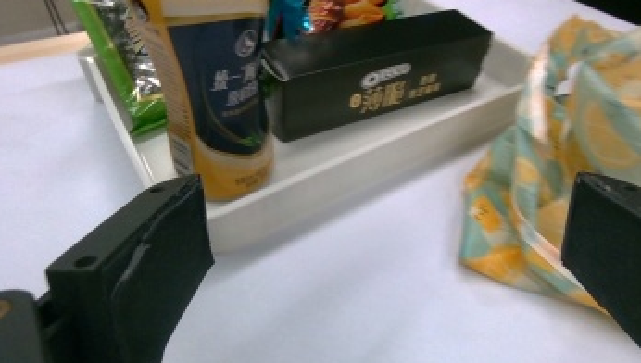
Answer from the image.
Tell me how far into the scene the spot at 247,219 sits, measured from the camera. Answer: Seen from the camera, the spot at 247,219 lies at a depth of 0.211 m.
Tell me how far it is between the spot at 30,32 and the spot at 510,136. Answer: A string stretched from the spot at 30,32 to the spot at 510,136 would measure 1.443 m.
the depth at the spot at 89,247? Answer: The z-distance from the camera to the spot at 89,247 is 0.068 m.
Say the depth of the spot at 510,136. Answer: The z-distance from the camera to the spot at 510,136 is 0.254 m.
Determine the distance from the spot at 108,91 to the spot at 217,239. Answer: Measured point to point, the spot at 108,91 and the spot at 217,239 are 0.152 m apart.
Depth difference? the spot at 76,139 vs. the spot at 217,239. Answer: Relative to the camera, the spot at 76,139 is deeper than the spot at 217,239 by 0.071 m.
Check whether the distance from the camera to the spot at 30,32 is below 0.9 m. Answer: No
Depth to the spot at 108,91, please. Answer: Along the camera's viewing axis, the spot at 108,91 is 0.286 m out.
